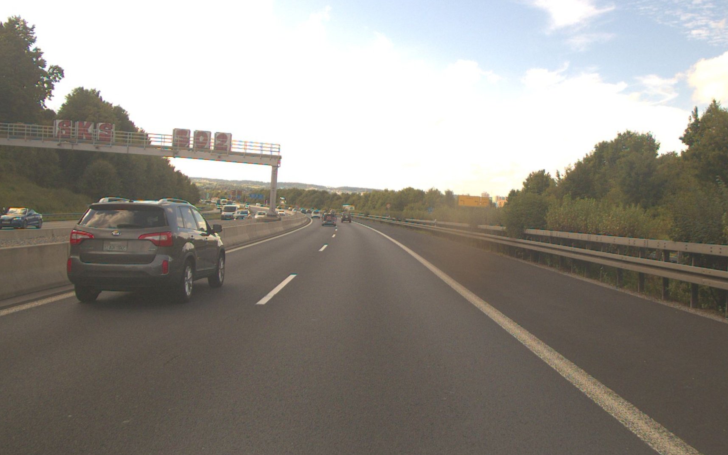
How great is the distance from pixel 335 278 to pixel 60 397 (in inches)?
445

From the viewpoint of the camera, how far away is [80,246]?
9407 mm

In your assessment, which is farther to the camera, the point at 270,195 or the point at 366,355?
the point at 270,195

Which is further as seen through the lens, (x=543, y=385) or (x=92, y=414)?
(x=543, y=385)

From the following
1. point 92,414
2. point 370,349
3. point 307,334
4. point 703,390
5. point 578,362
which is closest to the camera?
point 92,414

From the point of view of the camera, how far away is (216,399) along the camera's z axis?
5.86 metres

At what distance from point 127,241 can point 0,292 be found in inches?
162

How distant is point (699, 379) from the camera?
6688 millimetres

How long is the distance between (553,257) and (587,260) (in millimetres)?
3306

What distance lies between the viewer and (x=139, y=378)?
21.6 feet

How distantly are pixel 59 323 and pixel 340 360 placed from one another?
4705 millimetres

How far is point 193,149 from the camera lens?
6347 cm

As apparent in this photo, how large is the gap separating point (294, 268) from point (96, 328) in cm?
1077

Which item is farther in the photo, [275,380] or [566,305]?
[566,305]

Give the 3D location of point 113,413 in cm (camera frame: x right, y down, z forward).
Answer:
(-195, 138, 542)

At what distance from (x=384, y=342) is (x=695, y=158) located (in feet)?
162

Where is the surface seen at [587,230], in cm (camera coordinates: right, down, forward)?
(702, 8, 2135)

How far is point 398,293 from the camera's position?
13.8 metres

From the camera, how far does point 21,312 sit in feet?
35.0

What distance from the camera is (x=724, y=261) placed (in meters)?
12.9

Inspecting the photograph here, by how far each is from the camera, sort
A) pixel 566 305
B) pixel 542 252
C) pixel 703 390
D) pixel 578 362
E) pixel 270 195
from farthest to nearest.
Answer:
pixel 270 195
pixel 542 252
pixel 566 305
pixel 578 362
pixel 703 390

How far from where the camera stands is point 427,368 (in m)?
7.02

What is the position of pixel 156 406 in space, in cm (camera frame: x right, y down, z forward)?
(-168, 138, 564)
